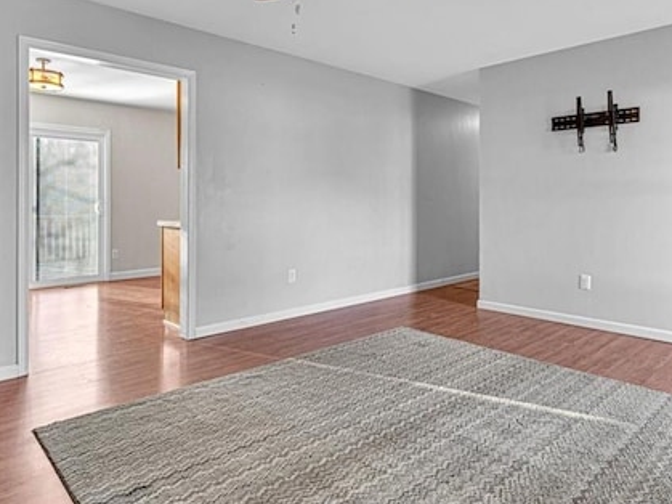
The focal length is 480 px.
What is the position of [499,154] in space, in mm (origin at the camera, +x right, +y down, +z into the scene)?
(1676, -1012, 5057)

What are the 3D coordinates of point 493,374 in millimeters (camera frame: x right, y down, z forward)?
(991, 770, 3215)

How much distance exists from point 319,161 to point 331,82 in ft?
2.79

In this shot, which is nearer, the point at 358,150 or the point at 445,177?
the point at 358,150

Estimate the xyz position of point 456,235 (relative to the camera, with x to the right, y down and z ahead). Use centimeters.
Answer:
(166, -25, 687)

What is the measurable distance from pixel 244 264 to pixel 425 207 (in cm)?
291

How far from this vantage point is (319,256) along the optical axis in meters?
5.01

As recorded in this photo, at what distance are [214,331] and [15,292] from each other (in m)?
1.57

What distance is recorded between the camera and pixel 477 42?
428 cm

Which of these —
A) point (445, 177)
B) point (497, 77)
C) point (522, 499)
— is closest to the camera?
point (522, 499)

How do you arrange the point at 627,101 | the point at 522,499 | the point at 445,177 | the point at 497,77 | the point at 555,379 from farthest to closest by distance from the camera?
the point at 445,177 → the point at 497,77 → the point at 627,101 → the point at 555,379 → the point at 522,499

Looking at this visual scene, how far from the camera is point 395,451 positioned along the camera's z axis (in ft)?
7.23

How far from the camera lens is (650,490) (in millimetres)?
1978

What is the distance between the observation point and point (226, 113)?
160 inches

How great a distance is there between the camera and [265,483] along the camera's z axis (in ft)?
6.32

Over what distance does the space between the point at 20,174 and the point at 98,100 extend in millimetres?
4050

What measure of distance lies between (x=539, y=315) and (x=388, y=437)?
3.05 m

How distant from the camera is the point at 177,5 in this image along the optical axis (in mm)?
3281

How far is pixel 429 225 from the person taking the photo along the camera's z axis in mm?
6404

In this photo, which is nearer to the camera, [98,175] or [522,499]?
[522,499]

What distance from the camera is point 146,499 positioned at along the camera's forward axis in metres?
1.79

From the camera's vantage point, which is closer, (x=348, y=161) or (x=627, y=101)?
(x=627, y=101)

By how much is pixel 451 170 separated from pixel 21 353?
17.9 feet
